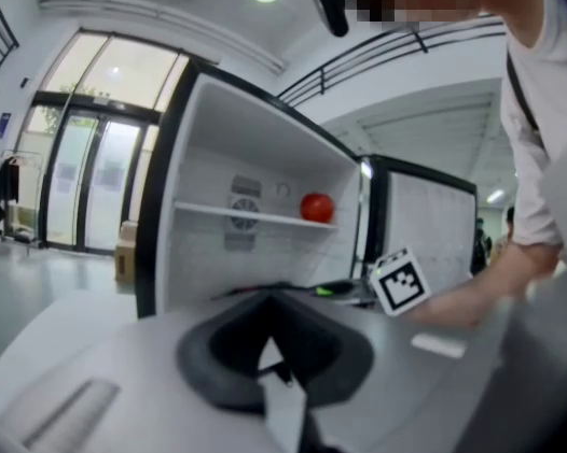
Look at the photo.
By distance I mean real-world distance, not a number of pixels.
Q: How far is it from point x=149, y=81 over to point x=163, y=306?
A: 3839 mm
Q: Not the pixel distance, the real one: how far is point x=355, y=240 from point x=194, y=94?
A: 398 mm
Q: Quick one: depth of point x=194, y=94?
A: 131 mm
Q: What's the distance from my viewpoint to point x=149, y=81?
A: 1662 mm
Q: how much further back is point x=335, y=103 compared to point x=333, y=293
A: 1396 mm
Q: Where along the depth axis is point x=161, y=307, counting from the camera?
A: 138 mm
